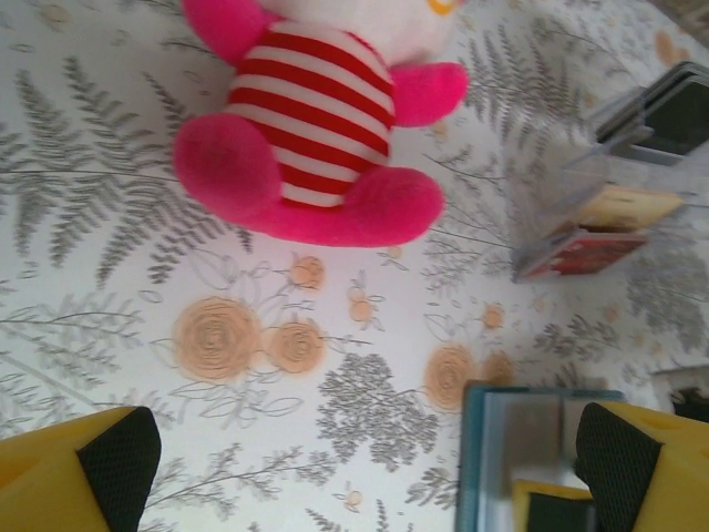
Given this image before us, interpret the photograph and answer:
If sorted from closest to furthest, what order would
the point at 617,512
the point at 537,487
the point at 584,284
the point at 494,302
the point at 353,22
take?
the point at 617,512 → the point at 353,22 → the point at 537,487 → the point at 494,302 → the point at 584,284

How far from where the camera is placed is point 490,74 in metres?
0.317

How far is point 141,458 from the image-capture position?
0.089 m

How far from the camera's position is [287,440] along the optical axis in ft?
0.723

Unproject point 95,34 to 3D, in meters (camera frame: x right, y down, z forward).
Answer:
(-0.119, -0.105, 0.194)

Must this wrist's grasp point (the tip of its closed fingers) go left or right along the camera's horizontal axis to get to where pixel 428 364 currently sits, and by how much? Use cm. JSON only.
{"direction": "right", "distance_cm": 4.2}

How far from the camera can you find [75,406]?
0.585ft

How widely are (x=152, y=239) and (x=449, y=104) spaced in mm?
152

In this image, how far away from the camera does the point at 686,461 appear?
0.212 ft

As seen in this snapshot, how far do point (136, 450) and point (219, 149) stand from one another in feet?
0.327

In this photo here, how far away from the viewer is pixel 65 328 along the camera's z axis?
0.587 feet

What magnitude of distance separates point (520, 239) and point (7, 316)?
300 mm

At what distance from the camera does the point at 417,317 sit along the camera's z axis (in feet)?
0.874

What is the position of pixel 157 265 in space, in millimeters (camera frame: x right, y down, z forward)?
(-92, -1, 198)

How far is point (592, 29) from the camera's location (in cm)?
38.8

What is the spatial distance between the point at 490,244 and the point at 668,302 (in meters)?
0.239

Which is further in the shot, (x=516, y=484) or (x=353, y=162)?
(x=516, y=484)

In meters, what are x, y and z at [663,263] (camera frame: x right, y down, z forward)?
(0.294, -0.003, 0.413)

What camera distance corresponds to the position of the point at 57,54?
0.186m

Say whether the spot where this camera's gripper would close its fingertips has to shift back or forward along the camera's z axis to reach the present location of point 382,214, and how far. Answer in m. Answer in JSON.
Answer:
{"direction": "forward", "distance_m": 0.088}

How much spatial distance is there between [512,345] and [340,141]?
20.1 cm

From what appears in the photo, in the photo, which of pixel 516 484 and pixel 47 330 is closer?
pixel 47 330

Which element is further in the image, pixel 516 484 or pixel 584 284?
pixel 584 284

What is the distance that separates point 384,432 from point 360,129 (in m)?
0.168

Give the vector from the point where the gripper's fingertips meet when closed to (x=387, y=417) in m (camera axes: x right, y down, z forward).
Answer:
(0.015, 0.053, 0.157)

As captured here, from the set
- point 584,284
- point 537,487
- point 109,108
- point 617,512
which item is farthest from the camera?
point 584,284

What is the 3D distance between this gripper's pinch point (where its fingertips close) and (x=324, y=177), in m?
0.115
